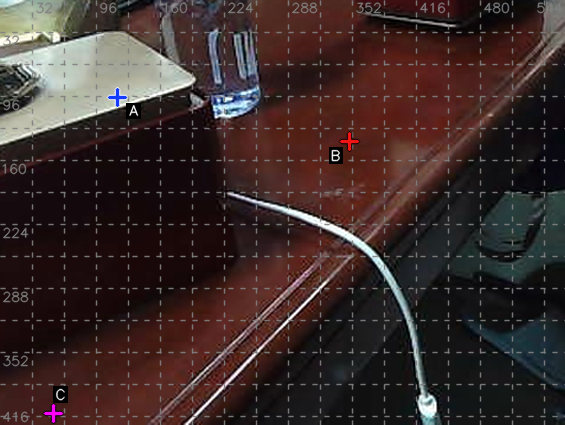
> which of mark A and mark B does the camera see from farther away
mark B
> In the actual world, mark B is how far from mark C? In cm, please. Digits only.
23.2
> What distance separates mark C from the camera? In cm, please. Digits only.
30.8
